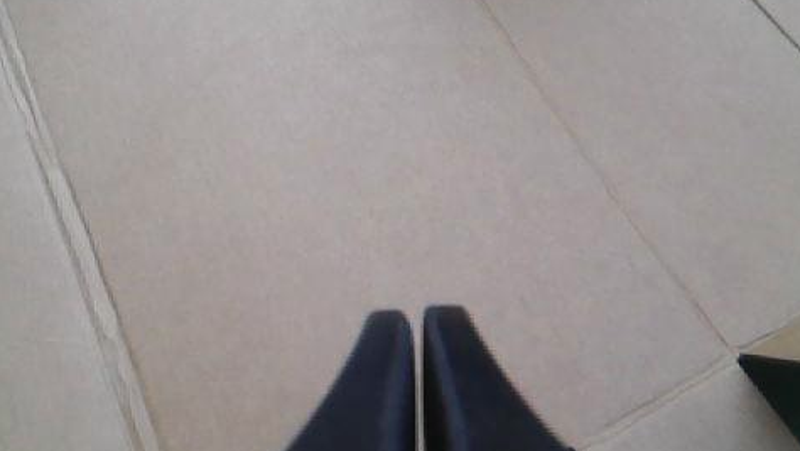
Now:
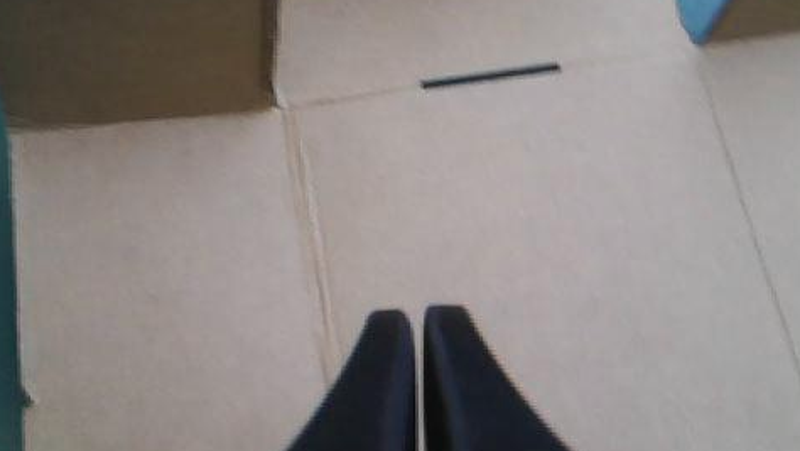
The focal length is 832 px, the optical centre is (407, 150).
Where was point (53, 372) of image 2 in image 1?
out of view
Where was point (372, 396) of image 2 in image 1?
on the gripper
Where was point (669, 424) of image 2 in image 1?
[423, 135]
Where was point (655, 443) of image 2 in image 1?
[413, 151]
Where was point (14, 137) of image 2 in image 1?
out of view
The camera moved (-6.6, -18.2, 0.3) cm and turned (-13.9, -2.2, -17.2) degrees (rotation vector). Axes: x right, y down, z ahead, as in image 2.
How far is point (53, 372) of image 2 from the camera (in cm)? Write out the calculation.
Match in image 1: out of view, so can't triangulate
Estimated depth ~ 29.3 cm
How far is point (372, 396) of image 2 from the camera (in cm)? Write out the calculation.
Match in image 1: it moves with the camera, so can't triangulate
Estimated depth ~ 9.1 cm
